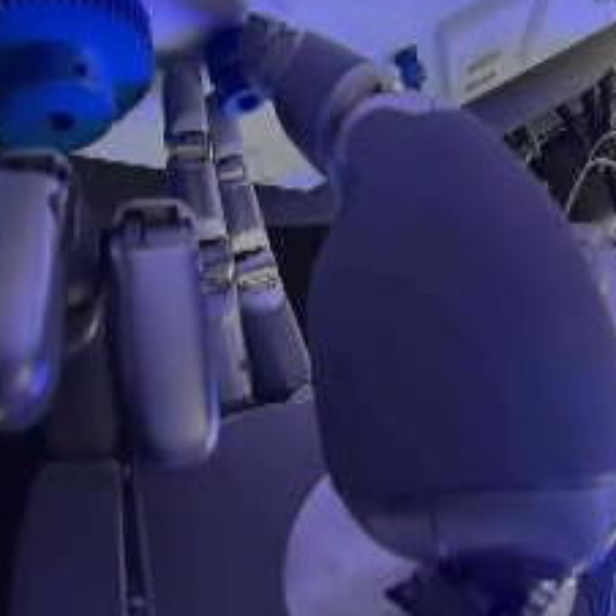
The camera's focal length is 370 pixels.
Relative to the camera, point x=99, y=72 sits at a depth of 0.079 meters.
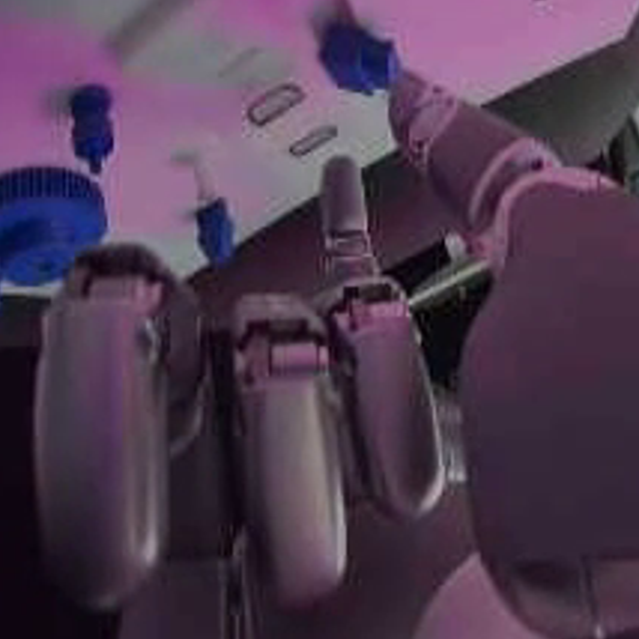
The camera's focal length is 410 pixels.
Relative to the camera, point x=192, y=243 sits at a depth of 0.260 meters.
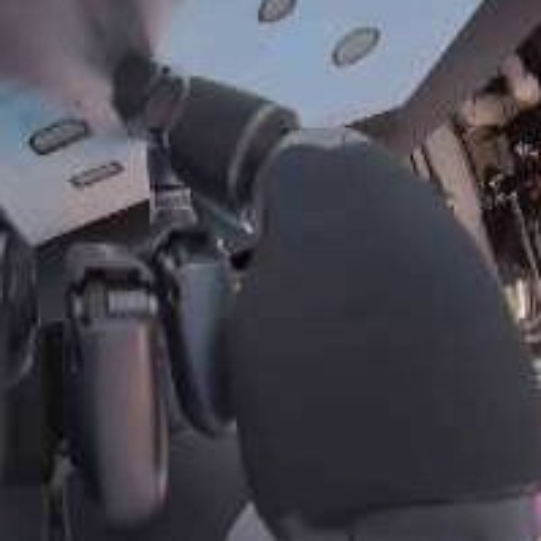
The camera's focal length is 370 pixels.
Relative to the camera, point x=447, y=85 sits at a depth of 0.258 meters.
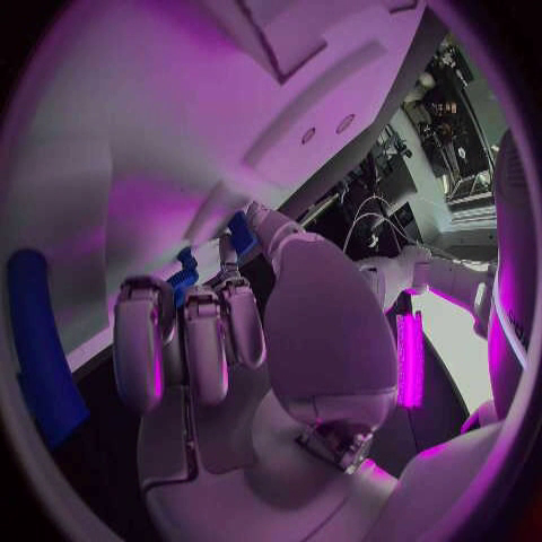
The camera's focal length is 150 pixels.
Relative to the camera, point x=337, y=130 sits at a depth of 0.111 meters.
